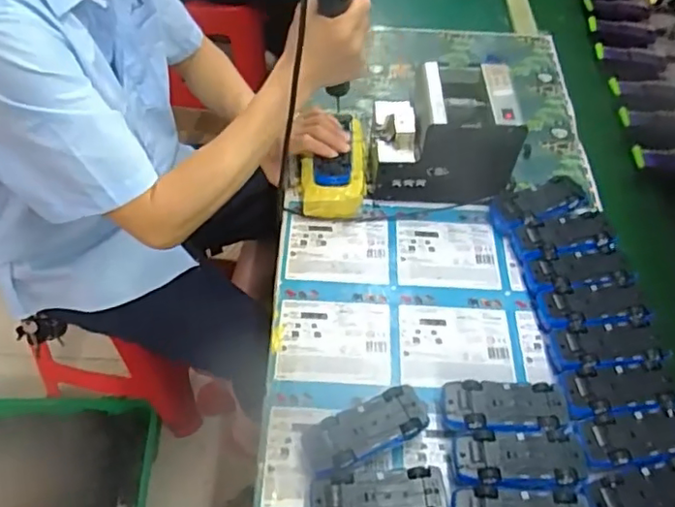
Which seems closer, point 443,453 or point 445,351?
point 443,453

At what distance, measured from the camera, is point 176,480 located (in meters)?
1.289

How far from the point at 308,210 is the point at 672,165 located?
0.554m

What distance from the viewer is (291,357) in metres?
0.679

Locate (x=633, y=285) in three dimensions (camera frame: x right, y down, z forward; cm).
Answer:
(35.8, 3.9, 70.9)

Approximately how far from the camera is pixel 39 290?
0.866 m

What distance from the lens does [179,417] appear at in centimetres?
128.3

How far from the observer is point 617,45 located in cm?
104.3

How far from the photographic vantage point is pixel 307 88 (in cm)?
70.1

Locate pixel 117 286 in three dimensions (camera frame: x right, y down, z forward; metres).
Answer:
(-0.322, 0.048, 0.858)

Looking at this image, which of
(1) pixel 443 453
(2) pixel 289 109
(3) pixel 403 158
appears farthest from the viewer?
(3) pixel 403 158

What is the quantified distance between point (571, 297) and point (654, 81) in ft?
1.721

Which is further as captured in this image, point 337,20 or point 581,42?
point 581,42

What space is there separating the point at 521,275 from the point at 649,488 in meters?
0.286

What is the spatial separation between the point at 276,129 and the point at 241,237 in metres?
0.480

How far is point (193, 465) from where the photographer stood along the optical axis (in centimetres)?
130.0

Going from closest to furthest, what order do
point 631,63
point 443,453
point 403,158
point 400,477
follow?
point 400,477 < point 443,453 < point 403,158 < point 631,63

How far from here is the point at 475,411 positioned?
60.5 centimetres

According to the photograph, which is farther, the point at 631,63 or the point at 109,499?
the point at 109,499

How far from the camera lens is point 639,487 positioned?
563 millimetres

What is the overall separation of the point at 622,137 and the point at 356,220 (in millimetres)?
466

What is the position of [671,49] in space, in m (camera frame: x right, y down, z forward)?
(0.593, -0.360, 1.055)

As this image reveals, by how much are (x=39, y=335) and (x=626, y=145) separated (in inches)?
38.83
